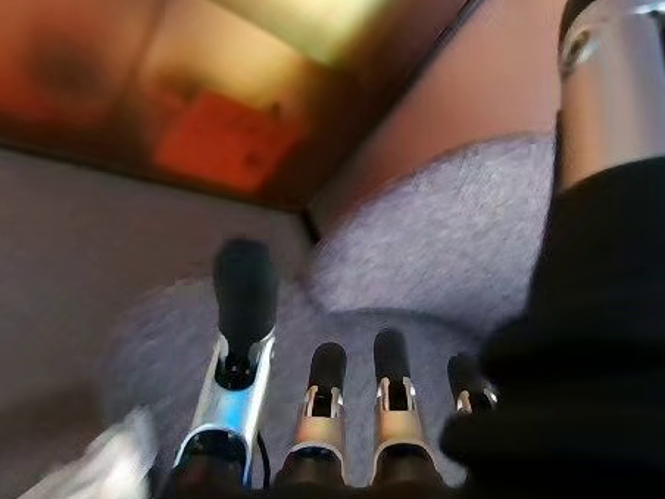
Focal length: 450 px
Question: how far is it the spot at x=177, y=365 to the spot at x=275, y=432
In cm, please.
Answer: 9.8 cm.

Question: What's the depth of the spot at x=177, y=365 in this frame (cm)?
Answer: 38.3 cm.

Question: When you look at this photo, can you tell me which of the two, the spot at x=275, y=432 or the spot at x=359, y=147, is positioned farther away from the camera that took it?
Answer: The spot at x=359, y=147.

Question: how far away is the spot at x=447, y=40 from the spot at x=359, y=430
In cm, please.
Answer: 99.8 cm.

